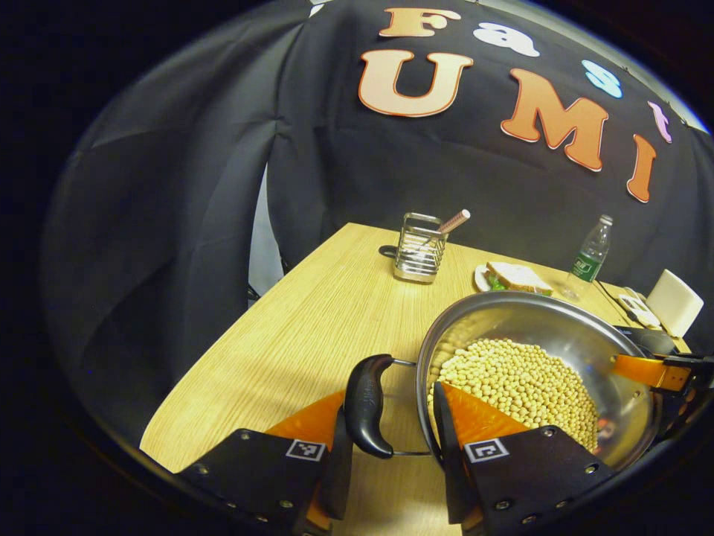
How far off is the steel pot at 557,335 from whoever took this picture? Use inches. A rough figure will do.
Its depth is about 7 inches.

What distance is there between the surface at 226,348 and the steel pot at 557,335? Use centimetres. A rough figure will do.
Looks like 35 centimetres.

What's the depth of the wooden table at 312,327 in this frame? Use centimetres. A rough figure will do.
Approximately 25 centimetres.

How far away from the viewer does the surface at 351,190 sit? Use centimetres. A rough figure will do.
Around 69 centimetres.

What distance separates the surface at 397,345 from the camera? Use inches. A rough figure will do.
About 9 inches from the camera.

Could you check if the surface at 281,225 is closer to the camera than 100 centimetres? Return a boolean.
True

